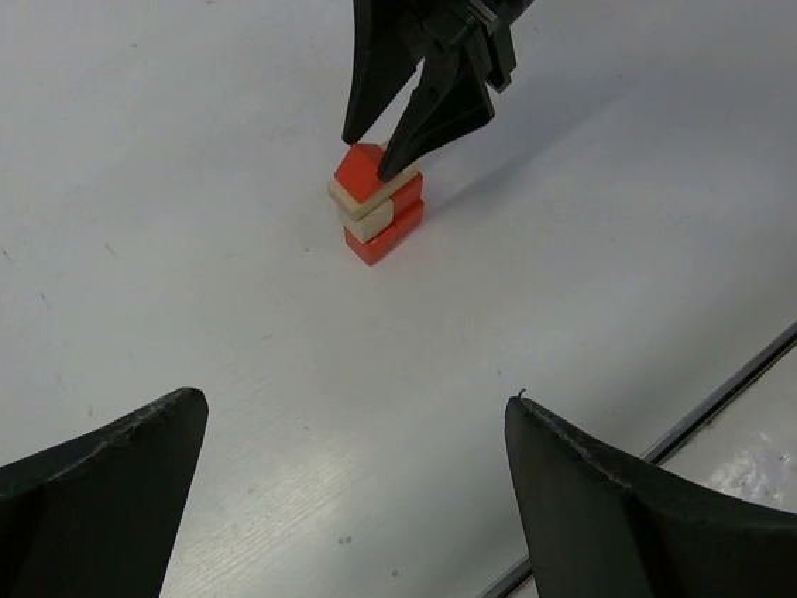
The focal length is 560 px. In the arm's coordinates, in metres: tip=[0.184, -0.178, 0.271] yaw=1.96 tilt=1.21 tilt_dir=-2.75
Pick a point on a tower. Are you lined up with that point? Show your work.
Tower: at (377, 212)
Spot straight below the gripper: (365, 484)
Gap right in the image ~ 0.007 m
Gap up in the image ~ 0.181 m
Image right, in the arm's axes = (cos(yaw), sin(yaw)) = (cos(1.96), sin(1.96)) = (-0.379, 0.925)
Image up, in the arm's axes = (-sin(yaw), cos(yaw)) = (-0.925, -0.379)
Move = gap right * image right + gap up * image up = 0.007 * (-0.379, 0.925) + 0.181 * (-0.925, -0.379) = (-0.170, -0.062) m
New position = tip + move = (0.184, -0.178) + (-0.170, -0.062) = (0.014, -0.240) m
Length of the move = sqrt((-0.170)**2 + (-0.062)**2) = 0.181 m
Lined up (within 0.02 m)? 0.181 >= 0.02, so no
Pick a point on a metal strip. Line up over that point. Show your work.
Metal strip: at (713, 409)
Spot straight below the gripper: (365, 484)
Gap right in the image ~ 0.256 m
Gap up in the image ~ 0.054 m
Image right, in the arm's axes = (cos(yaw), sin(yaw)) = (cos(1.96), sin(1.96)) = (-0.379, 0.925)
Image up, in the arm's axes = (-sin(yaw), cos(yaw)) = (-0.925, -0.379)
Move = gap right * image right + gap up * image up = 0.256 * (-0.379, 0.925) + 0.054 * (-0.925, -0.379) = (-0.147, 0.216) m
New position = tip + move = (0.184, -0.178) + (-0.147, 0.216) = (0.037, 0.038) m
Length of the move = sqrt((-0.147)**2 + 0.216**2) = 0.261 m
Lined up before moving (within 0.02 m)? 0.261 >= 0.02, so no
